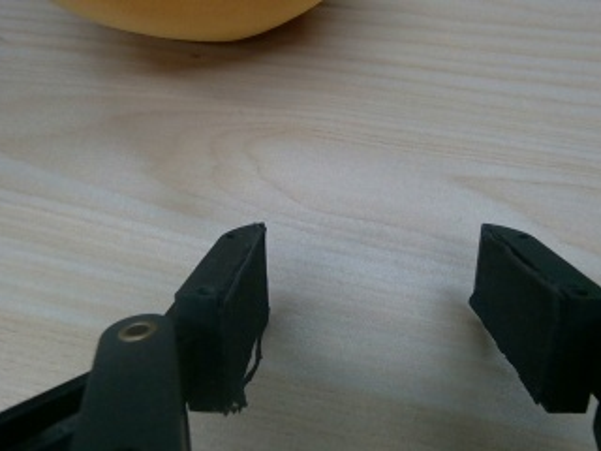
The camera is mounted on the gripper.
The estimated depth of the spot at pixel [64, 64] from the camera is 0.171 m.
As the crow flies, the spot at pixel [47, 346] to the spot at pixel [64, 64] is 0.115 m.
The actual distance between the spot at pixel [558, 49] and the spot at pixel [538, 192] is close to 0.073 m.
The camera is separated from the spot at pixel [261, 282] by 0.086 m.
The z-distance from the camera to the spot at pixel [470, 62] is 0.154 m.
